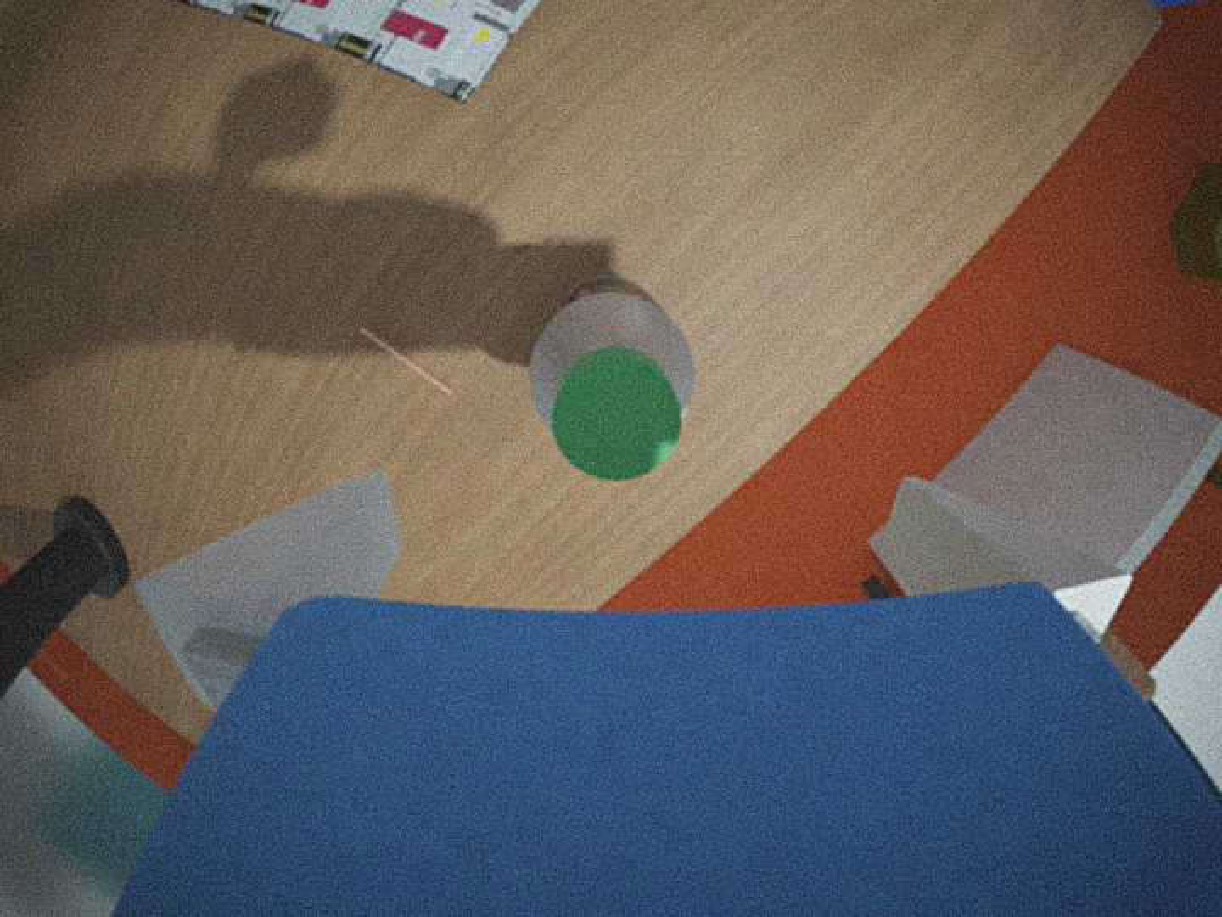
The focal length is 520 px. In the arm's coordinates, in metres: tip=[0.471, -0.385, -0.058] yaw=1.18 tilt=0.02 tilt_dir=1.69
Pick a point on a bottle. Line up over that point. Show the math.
Bottle: at (613, 384)
Where the gripper would land: (642, 453)
Offset right in the picture ≈ -0.007 m
Offset up in the picture ≈ 0.017 m
Picture right, in the arm's axes = (cos(yaw), sin(yaw)) = (cos(1.18), sin(1.18)) = (0.381, 0.925)
Picture up, in the arm's axes = (-sin(yaw), cos(yaw)) = (-0.925, 0.381)
Move = offset right · picture right + offset up · picture up = -0.007 · (0.381, 0.925) + 0.017 · (-0.925, 0.381) = (-0.018, 0.000) m
New position = tip + move = (0.471, -0.385) + (-0.018, 0.000) = (0.453, -0.385) m
Length of the move = √((-0.018)² + 0.000²) = 0.018 m
Already lined up (within 0.02 m)? 0.018 < 0.02, so yes
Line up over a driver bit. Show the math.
Driver bit: at (406, 360)
Where the gripper would land: (642, 453)
Offset right in the picture ≈ -0.100 m
Offset up in the picture ≈ -0.004 m
Picture right, in the arm's axes = (cos(yaw), sin(yaw)) = (cos(1.18), sin(1.18)) = (0.381, 0.925)
Picture up, in the arm's axes = (-sin(yaw), cos(yaw)) = (-0.925, 0.381)
Move = offset right · picture right + offset up · picture up = -0.100 · (0.381, 0.925) + (-0.004) · (-0.925, 0.381) = (-0.034, -0.094) m
New position = tip + move = (0.471, -0.385) + (-0.034, -0.094) = (0.437, -0.479) m
Length of the move = √((-0.034)² + (-0.094)²) = 0.100 m
Already lined up (within 0.02 m)? 0.100 ≥ 0.02, so no
